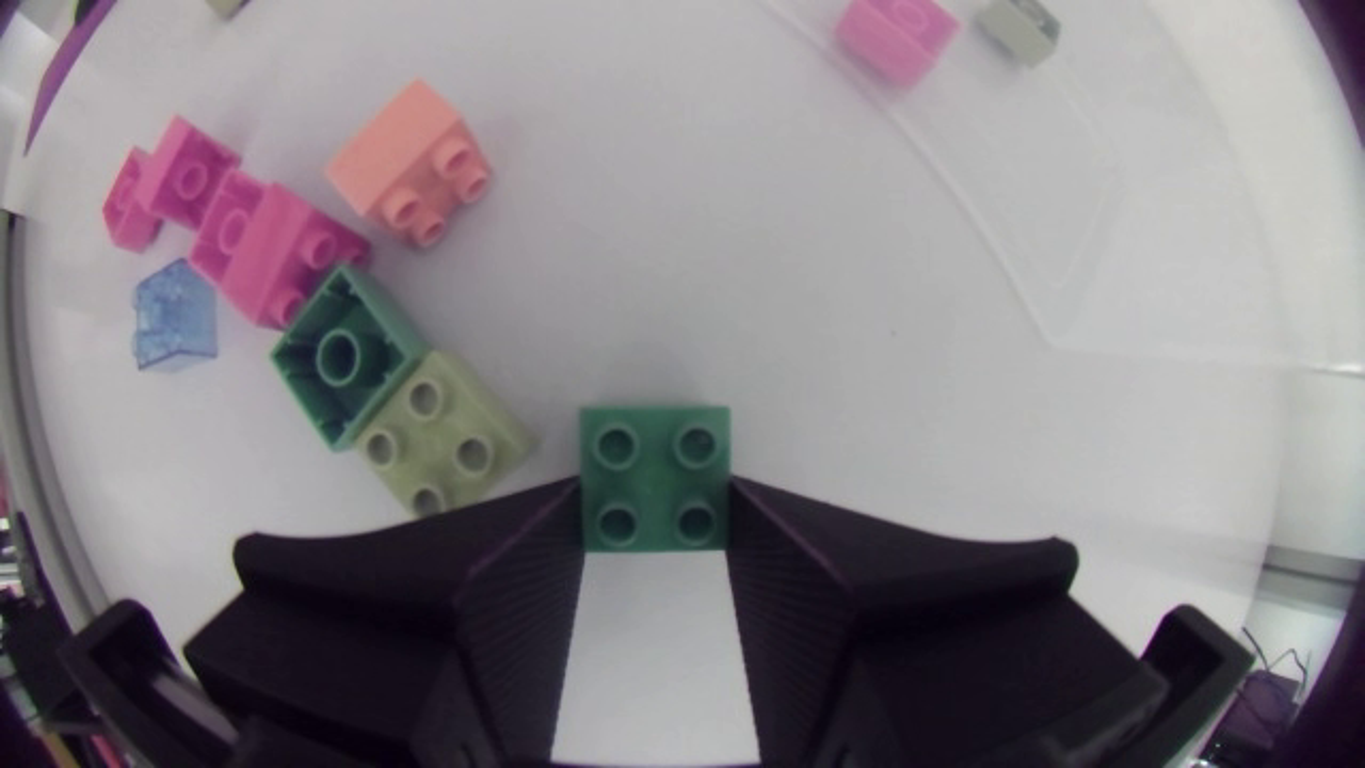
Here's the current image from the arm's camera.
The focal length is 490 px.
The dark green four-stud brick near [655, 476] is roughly 3.1 cm across.
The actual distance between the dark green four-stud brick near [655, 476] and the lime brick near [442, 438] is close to 4.6 cm.
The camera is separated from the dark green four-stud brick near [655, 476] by 9.8 cm.
